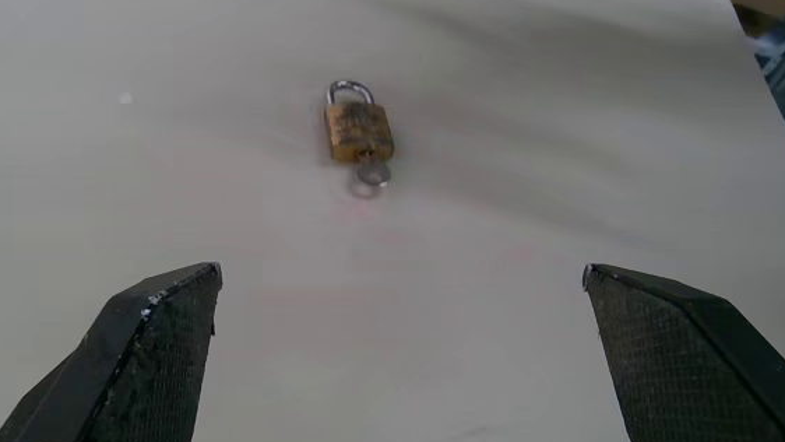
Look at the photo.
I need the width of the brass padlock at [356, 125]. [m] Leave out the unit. 0.022
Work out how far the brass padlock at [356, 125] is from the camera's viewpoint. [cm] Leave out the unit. 19.9
